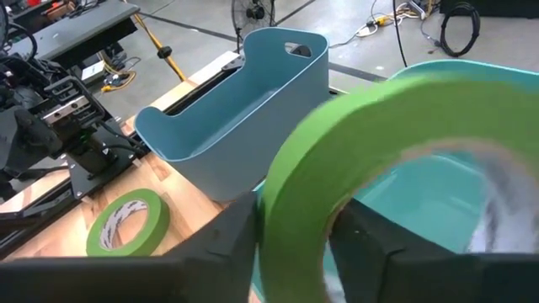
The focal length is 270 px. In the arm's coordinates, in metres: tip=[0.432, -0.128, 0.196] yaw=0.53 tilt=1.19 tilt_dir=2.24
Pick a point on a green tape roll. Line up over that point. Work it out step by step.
Green tape roll: at (337, 143)
Where the gripper would land: (293, 199)
Gap right in the picture ≈ 0.022 m
Gap up in the picture ≈ -0.007 m (measured in the arm's xy plane; from this camera angle, the point appears above the landing spot)
Picture right, in the arm's axes = (cos(yaw), sin(yaw)) = (cos(0.53), sin(0.53)) = (0.863, 0.506)
Picture up, in the arm's axes = (-sin(yaw), cos(yaw)) = (-0.506, 0.863)
Move = gap right × picture right + gap up × picture up = 0.022 × (0.863, 0.506) + (-0.007) × (-0.506, 0.863) = (0.023, 0.005) m
New position = tip + move = (0.432, -0.128) + (0.023, 0.005) = (0.455, -0.123) m
Distance to move = √(0.023² + 0.005²) = 0.024 m
Lined up to begin with (within 0.02 m)? 0.024 ≥ 0.02, so no
